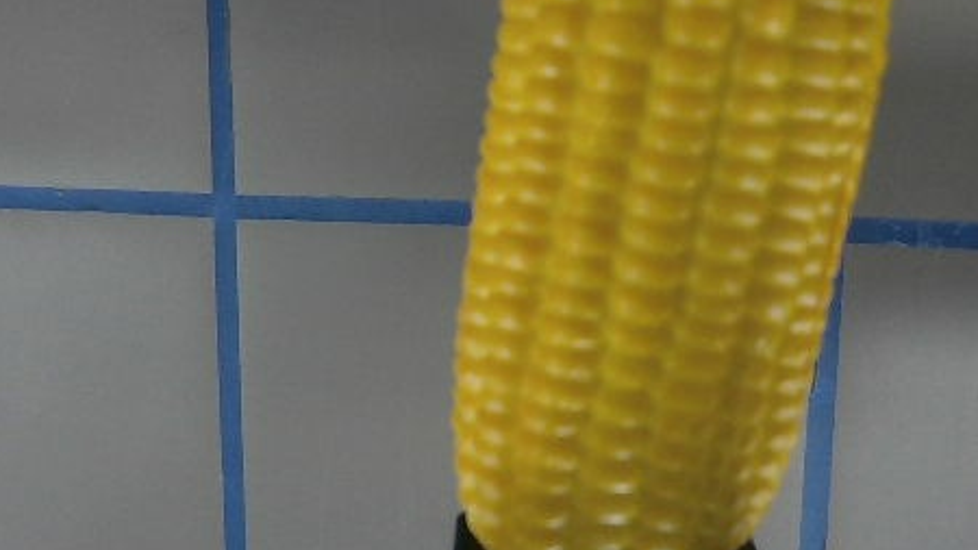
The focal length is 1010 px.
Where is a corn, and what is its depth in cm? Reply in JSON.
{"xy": [692, 55], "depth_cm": 11.7}
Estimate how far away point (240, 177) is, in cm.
40.6
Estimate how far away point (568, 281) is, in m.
0.12
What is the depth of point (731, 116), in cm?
11.8
